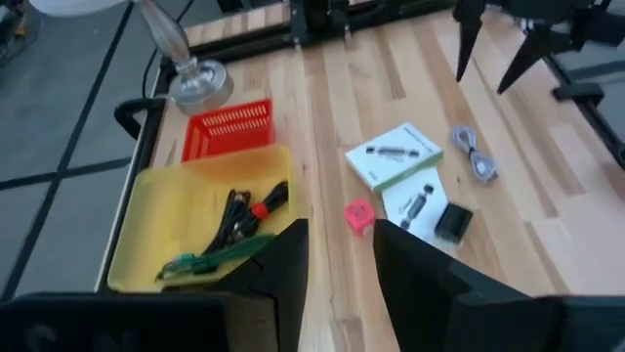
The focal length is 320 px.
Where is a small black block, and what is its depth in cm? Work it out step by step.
Pixel: (453, 221)
Edges: (445, 239), (460, 207)
Span in the image = √((460 − 445)² + (239 − 207)²) = 35 px
Actual span ≈ 4.3 cm
Distance from the camera = focal length × actual span ÷ span in the image = 320 × 4.3 ÷ 35 = 39.3 cm
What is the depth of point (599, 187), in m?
0.404
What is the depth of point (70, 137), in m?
2.165
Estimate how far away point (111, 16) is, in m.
3.058
